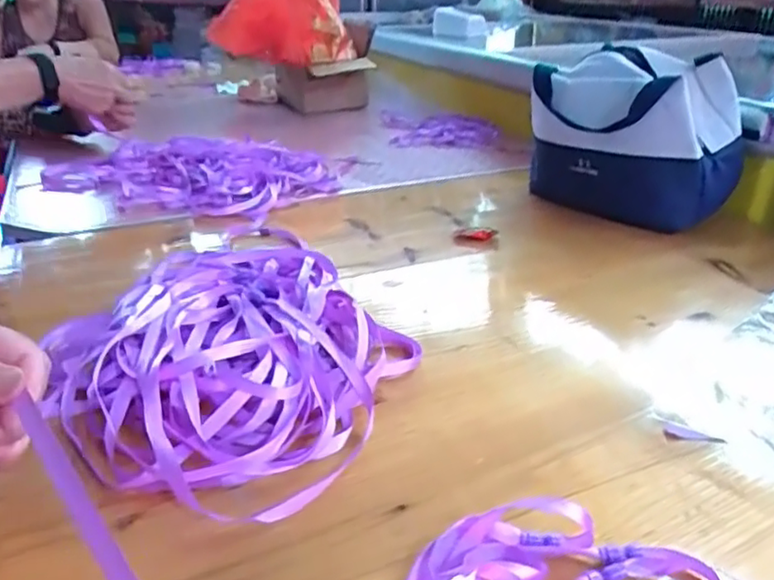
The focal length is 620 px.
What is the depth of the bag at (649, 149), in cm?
75.4
